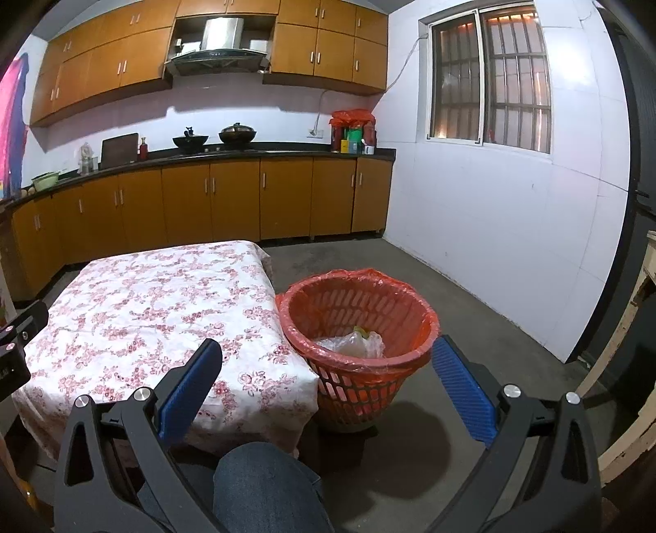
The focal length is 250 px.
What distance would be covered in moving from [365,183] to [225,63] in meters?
1.66

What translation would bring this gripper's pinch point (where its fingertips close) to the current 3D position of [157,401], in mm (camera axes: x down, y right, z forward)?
(9, -58, -68)

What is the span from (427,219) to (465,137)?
0.75m

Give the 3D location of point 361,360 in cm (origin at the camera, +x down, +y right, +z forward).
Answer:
(12.3, 4.4, 31.6)

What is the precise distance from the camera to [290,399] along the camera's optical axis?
0.917ft

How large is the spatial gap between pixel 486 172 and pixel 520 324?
3.121 feet

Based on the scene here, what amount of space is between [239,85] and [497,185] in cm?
227.7

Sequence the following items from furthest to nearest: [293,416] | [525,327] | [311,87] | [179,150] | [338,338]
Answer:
[311,87]
[179,150]
[525,327]
[338,338]
[293,416]

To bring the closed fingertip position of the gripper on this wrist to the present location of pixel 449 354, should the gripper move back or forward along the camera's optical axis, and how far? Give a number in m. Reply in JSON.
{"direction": "back", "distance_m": 0.035}

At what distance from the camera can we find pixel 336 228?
2.19 meters

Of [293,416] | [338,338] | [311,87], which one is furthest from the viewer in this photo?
[311,87]

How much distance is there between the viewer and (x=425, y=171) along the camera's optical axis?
5.837 feet

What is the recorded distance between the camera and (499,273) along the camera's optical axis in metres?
1.29

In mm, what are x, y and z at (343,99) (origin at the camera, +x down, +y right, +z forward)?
(-1740, 161, 2219)

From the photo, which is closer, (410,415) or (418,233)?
(410,415)

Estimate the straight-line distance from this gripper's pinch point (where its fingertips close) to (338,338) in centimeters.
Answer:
44.7

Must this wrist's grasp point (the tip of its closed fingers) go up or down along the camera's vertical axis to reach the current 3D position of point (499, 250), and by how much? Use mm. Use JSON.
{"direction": "up", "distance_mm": 138}

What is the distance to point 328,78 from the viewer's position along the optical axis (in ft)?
5.85

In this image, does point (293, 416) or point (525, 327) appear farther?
point (525, 327)

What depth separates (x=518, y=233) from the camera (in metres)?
1.14

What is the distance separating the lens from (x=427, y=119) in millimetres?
1723

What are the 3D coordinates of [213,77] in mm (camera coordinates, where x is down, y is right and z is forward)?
(-1755, -1059, 1669)

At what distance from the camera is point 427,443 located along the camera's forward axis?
598 mm

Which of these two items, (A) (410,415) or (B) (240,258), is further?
(A) (410,415)

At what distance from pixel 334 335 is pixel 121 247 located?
1916 millimetres

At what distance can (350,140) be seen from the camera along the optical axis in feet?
7.25

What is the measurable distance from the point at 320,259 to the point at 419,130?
1343 millimetres
